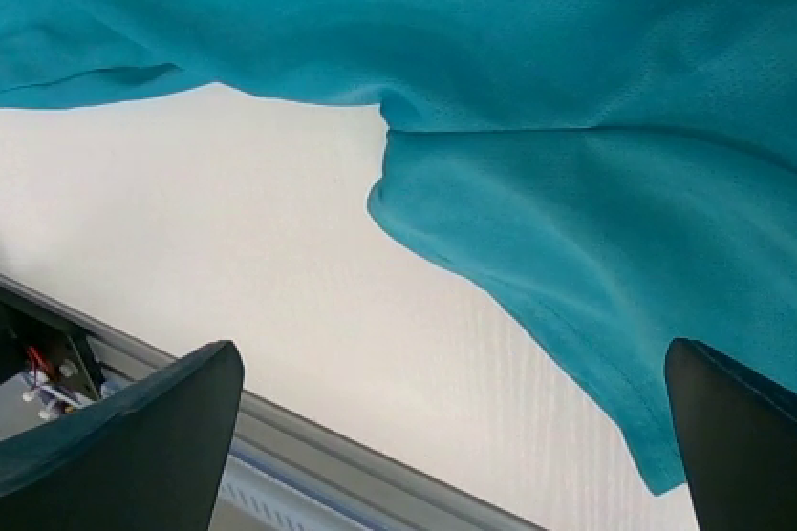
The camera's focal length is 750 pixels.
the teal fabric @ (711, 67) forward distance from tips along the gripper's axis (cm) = 5.7
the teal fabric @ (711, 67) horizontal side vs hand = right
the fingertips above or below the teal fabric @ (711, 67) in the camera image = below
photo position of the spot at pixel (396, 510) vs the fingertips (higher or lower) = lower
